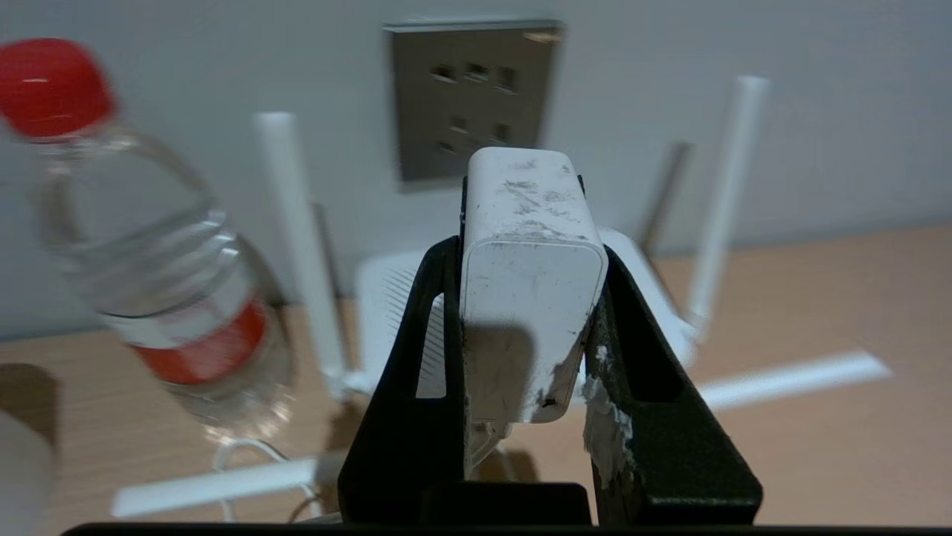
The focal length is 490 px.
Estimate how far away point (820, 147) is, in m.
0.40
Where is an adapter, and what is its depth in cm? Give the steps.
Pixel: (528, 276)
Opposite edges: (459, 298), (595, 306)
Apparent span = √((595 − 459)² + (306 − 298)²) = 136 px
Real span ≈ 2.8 cm
Depth = focal length × real span ÷ apparent span = 490 × 2.8 ÷ 136 = 10.1 cm
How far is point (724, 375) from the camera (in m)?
0.33
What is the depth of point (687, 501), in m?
0.07
